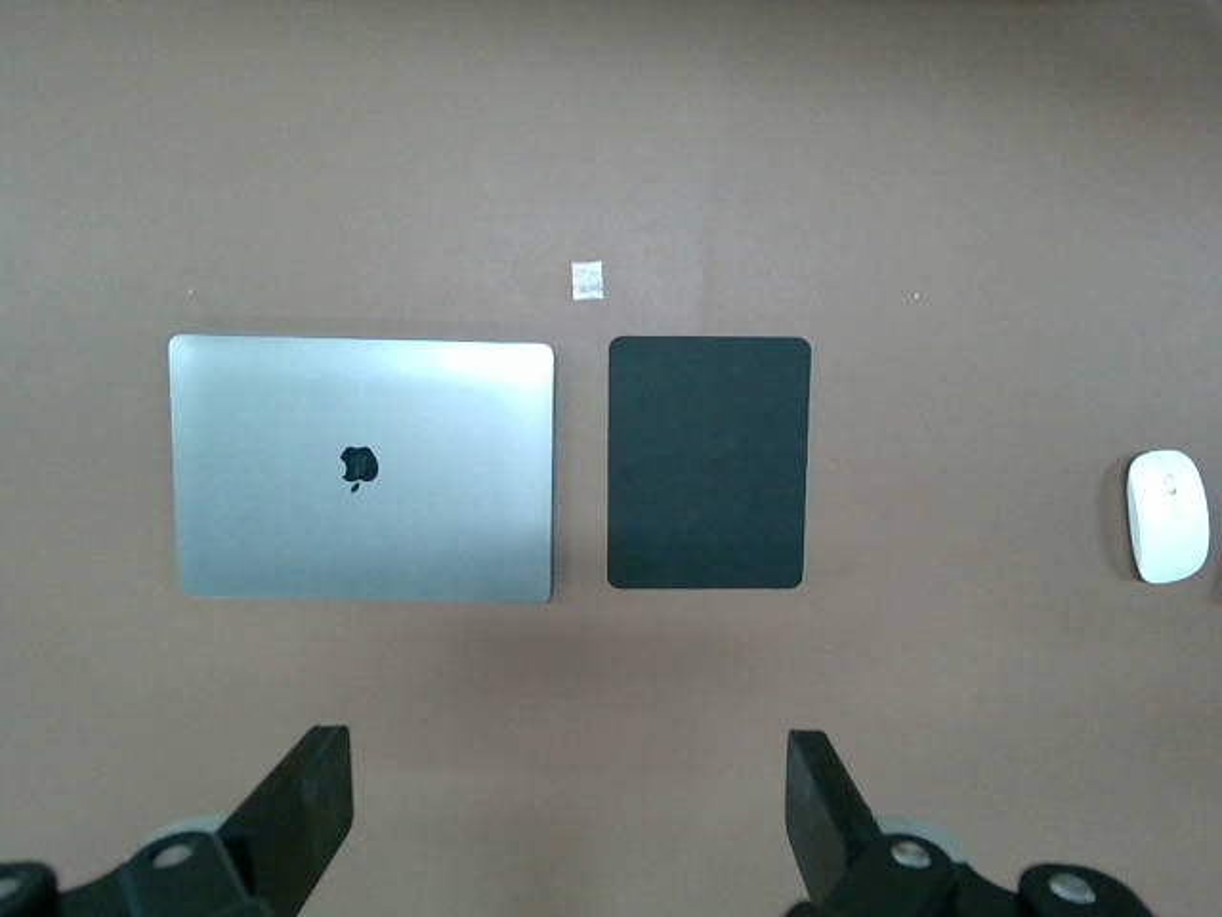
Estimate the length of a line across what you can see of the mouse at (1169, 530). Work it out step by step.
True size ~ 10.9 cm
Edge pixels: (1160, 451), (1176, 578)
Size in the image = sqrt((1176 - 1160)**2 + (578 - 451)**2) = 128 px
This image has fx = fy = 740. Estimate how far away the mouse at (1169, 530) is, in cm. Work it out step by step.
Depth = focal length * true size / size in the image = 740 * 10.9 / 128 = 63.0 cm
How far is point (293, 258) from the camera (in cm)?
58.2
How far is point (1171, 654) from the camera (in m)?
0.636
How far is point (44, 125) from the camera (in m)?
0.566
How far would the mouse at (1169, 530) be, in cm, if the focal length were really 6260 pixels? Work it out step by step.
Depth = focal length * true size / size in the image = 6260 * 10.9 / 128 = 533.1 cm
